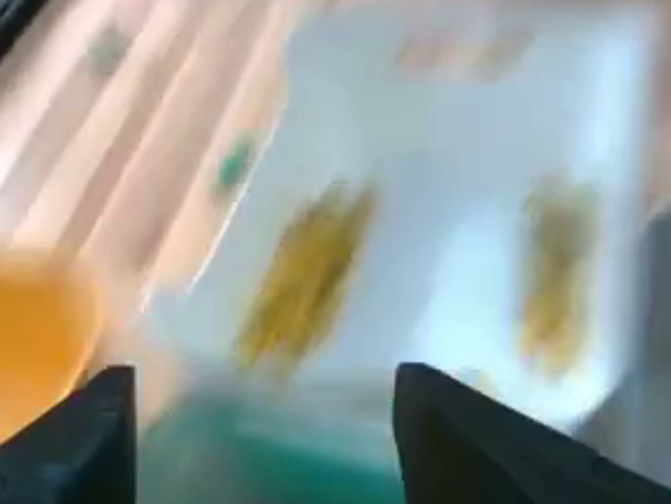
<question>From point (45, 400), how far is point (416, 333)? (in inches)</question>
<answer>about 6.3 in</answer>
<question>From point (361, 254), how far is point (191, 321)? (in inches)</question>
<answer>about 4.0 in</answer>
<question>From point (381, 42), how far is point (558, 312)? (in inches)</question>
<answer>about 5.6 in</answer>
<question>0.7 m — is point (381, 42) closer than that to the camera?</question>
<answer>yes</answer>
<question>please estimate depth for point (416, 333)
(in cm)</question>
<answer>about 31.7 cm</answer>
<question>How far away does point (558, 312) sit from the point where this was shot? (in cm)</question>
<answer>about 31.3 cm</answer>
